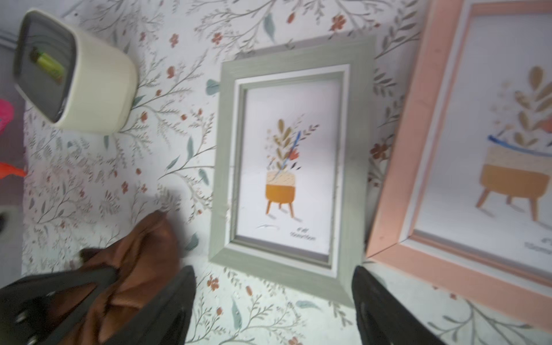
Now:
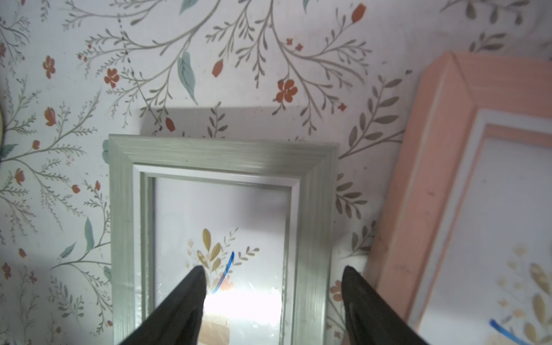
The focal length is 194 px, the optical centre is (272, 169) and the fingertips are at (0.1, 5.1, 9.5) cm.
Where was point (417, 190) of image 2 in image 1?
[428, 51]
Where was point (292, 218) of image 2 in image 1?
[344, 95]
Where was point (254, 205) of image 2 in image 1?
[316, 94]
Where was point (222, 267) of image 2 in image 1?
[291, 143]
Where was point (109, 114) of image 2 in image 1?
[213, 62]
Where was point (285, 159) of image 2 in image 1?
[340, 52]
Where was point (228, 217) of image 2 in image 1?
[297, 107]
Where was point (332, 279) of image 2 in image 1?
[372, 143]
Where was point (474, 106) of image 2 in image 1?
out of view
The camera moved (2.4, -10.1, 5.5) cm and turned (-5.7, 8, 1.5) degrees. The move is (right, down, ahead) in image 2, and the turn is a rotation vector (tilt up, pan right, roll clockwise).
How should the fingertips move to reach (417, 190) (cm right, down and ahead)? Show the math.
Match in image 1: (428, 51)
Lens distortion: small, but non-square pixels can throw off triangulation
Depth ≈ 8.9 cm
Right of the camera = (x - centre x) · depth / focal length = (417 - 272) · 8.9 / 194 = 6.7 cm
Down from the camera = (y - centre y) · depth / focal length = (190 - 169) · 8.9 / 194 = 1.0 cm
From the fingertips = (right, down, depth) - fingertips = (6.7, 1.0, 8.9) - (0.1, 5.1, 9.5) = (6.6, -4.1, -0.6) cm
Is that point where the fingertips would close? no
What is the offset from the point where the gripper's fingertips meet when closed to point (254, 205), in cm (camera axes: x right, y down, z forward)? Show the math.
Match in image 1: (316, 94)
Lens distortion: small, but non-square pixels can throw off triangulation
Depth ≈ 12.6 cm
Right of the camera = (x - centre x) · depth / focal length = (254 - 272) · 12.6 / 194 = -1.2 cm
Down from the camera = (y - centre y) · depth / focal length = (205 - 169) · 12.6 / 194 = 2.3 cm
From the fingertips = (right, down, depth) - fingertips = (-1.2, 2.3, 12.6) - (0.1, 5.1, 9.5) = (-1.3, -2.8, 3.1) cm
Is that point where the fingertips would close? no
